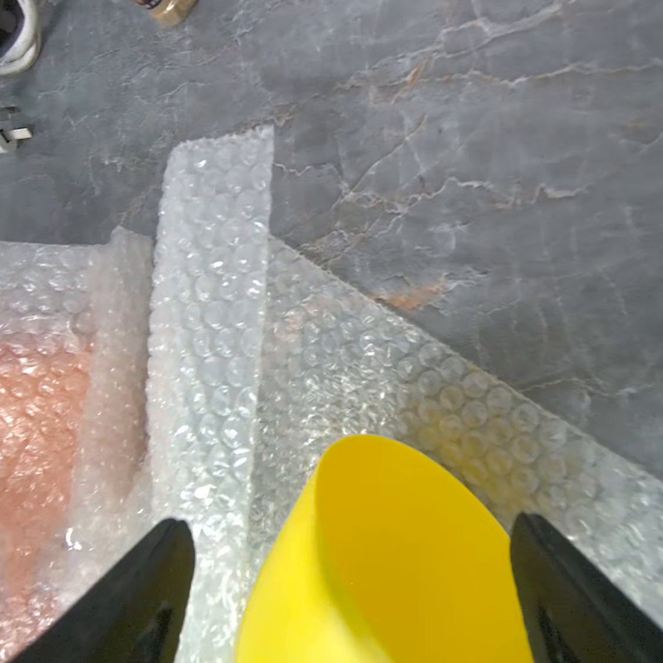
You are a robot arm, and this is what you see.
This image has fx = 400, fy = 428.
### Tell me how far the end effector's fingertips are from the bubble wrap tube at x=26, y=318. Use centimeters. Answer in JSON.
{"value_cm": 19.1}

